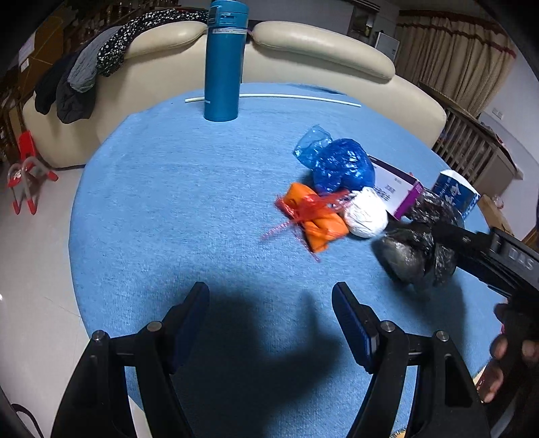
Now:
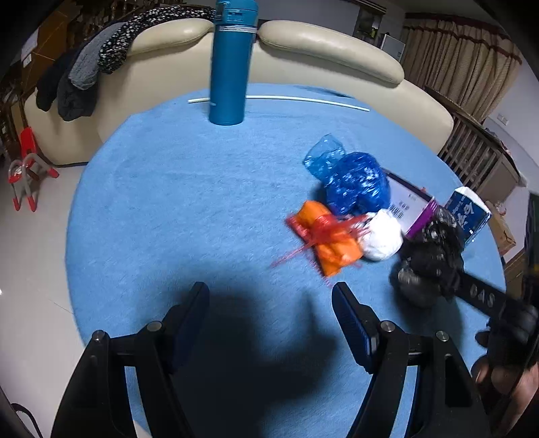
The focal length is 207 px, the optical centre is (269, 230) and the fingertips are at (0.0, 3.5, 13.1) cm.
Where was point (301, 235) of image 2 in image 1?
[289, 214]
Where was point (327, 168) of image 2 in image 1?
[315, 156]
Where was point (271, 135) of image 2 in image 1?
[262, 129]
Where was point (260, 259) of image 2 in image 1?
[250, 236]
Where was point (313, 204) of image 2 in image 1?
[299, 186]
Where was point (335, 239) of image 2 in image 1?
[320, 214]
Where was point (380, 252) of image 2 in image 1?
[366, 228]
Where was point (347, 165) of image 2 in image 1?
[331, 149]
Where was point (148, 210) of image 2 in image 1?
[146, 197]
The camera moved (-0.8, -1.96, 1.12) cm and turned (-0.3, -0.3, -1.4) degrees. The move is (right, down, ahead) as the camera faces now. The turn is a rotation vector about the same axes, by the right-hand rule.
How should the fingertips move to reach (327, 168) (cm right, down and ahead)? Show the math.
Same point in image 1: (315, 156)
Lens distortion: too large to triangulate
Depth ≈ 22.1 cm
Right of the camera ≈ 6.6 cm
Down from the camera ≈ -7.1 cm
From the fingertips = (right, down, depth) − fingertips = (6.6, -7.1, 22.1) − (0.0, 3.5, 13.1) = (6.6, -10.6, 9.0) cm
Would the fingertips close on that exact spot? no
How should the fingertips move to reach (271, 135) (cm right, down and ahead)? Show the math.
Same point in image 1: (262, 129)
Lens distortion: small
Without the rotation = (262, 129) rotated by (0.3, 0.3, 1.4) degrees = (266, 128)
Disparity in y = 128 − 135 = -7 px, too small to triangulate
Depth ≈ 30.2 cm
Right of the camera ≈ 0.3 cm
Down from the camera ≈ -15.1 cm
From the fingertips = (right, down, depth) − fingertips = (0.3, -15.1, 30.2) − (0.0, 3.5, 13.1) = (0.3, -18.6, 17.1) cm
Would the fingertips close on that exact spot? no
